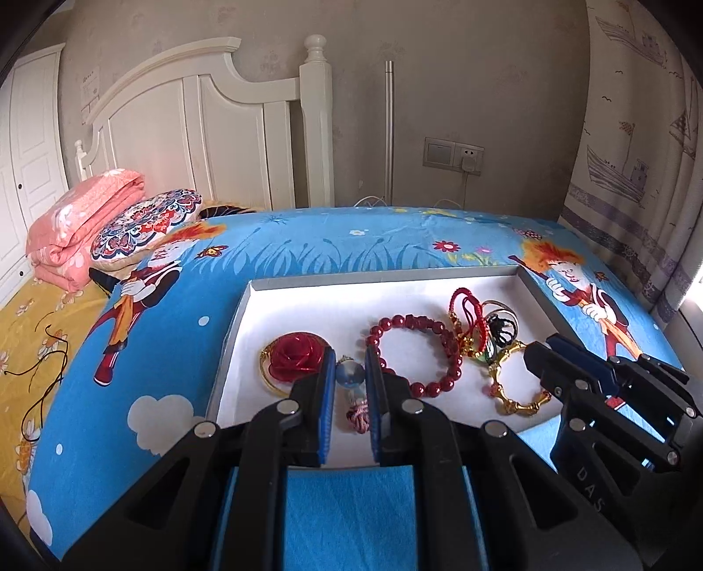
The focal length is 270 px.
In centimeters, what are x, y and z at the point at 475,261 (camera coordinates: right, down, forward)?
(16.4, -3.6, 32.9)

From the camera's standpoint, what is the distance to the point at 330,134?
2.195 ft

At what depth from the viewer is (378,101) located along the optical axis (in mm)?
621

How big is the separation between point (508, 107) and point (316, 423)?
852 millimetres

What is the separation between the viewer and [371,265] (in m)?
0.323

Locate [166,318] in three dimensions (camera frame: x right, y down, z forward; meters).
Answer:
(-0.203, 0.032, 0.248)

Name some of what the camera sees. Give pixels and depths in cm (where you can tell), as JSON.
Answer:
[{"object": "knotted pink cord tassel", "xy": [358, 416]}, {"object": "folded pink quilt", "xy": [84, 220]}, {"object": "white headboard", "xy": [198, 123], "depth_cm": 68.1}, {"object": "shallow white cardboard tray", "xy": [308, 303], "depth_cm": 25.1}, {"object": "blue cartoon-print bedsheet", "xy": [308, 242], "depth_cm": 36.7}, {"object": "gold ring", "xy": [295, 358]}]

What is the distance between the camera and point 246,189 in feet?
2.653

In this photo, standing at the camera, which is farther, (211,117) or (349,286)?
(211,117)

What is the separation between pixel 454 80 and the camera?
53.6 centimetres

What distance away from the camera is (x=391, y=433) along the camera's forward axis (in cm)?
6.9

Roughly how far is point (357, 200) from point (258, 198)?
325 millimetres

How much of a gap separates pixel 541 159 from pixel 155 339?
96.5 cm

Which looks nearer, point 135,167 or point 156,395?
point 156,395

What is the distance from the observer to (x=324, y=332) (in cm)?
23.0

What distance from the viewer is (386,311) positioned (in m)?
0.247

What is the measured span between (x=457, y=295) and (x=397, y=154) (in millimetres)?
594

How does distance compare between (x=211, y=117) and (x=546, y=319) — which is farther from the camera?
(x=211, y=117)
